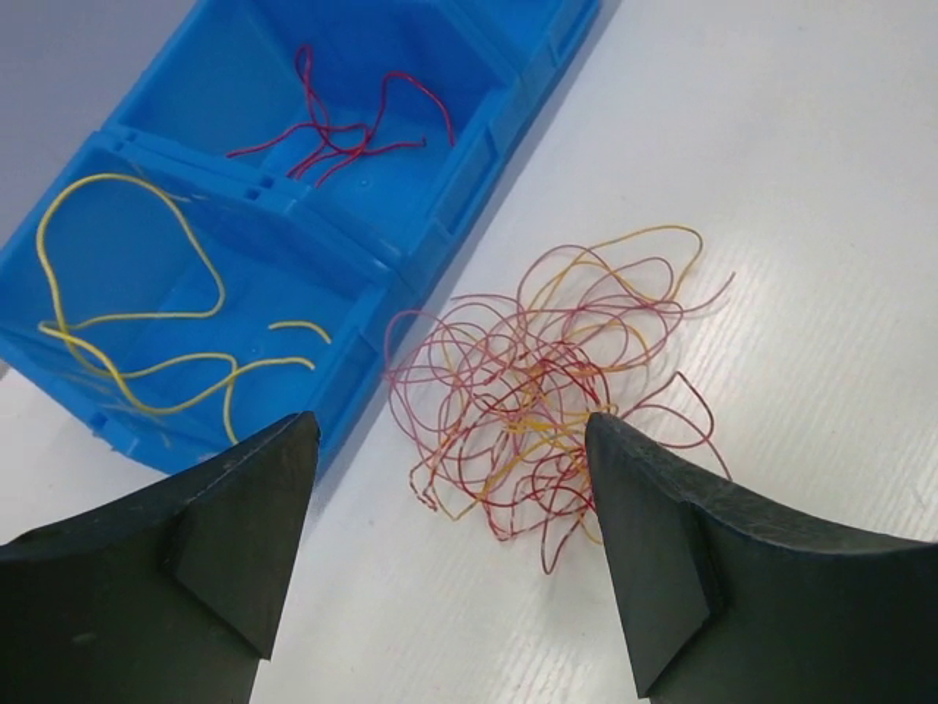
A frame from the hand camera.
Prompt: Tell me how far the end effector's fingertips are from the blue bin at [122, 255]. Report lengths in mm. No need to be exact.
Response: 377mm

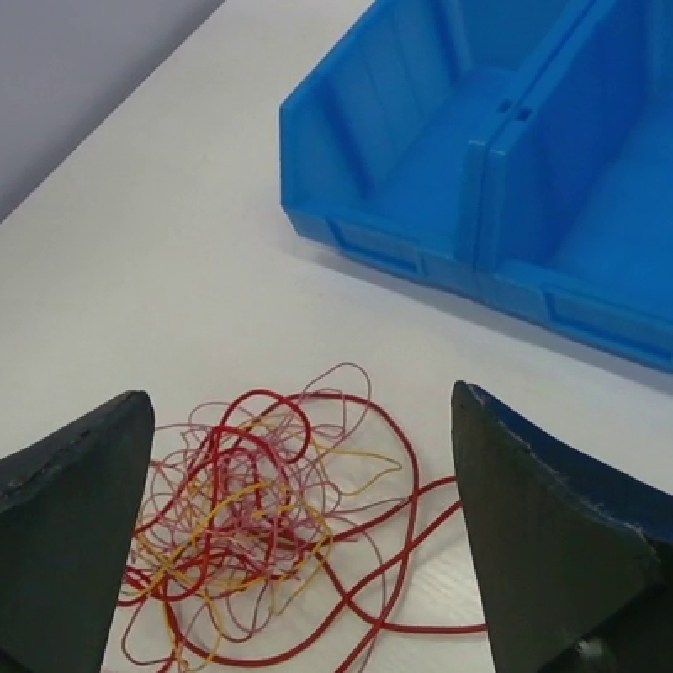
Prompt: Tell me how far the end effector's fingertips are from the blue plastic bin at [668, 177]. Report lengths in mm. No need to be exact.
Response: 376mm

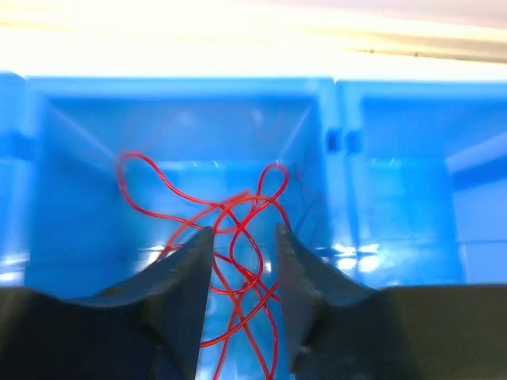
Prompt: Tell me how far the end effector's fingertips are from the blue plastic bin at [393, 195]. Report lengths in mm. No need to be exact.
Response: 174mm

